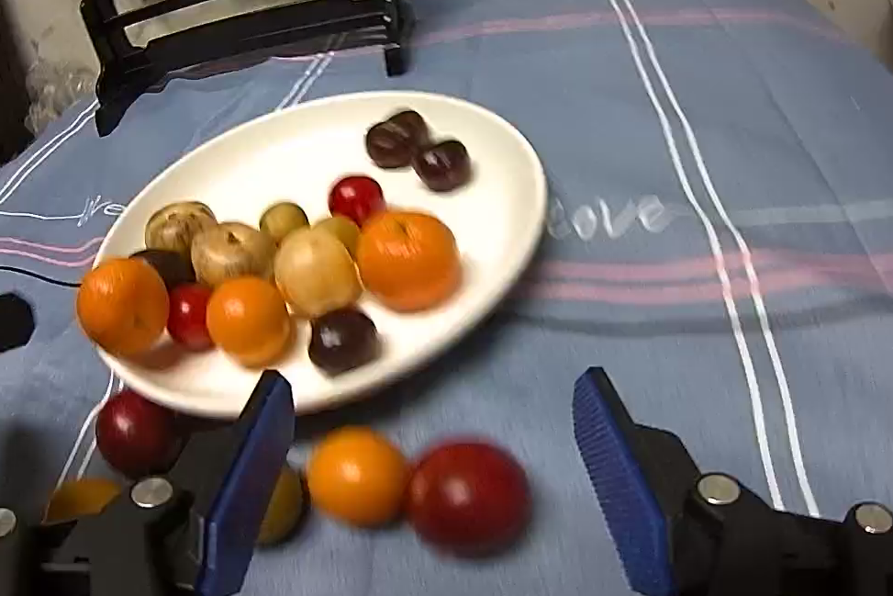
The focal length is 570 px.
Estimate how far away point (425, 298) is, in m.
0.247
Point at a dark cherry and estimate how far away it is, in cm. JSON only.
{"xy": [344, 335], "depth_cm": 22.4}
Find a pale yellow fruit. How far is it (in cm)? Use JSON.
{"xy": [318, 281], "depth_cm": 24.9}
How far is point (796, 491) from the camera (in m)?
0.159
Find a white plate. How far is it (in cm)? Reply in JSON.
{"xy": [288, 152], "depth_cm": 38.2}
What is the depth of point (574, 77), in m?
0.410
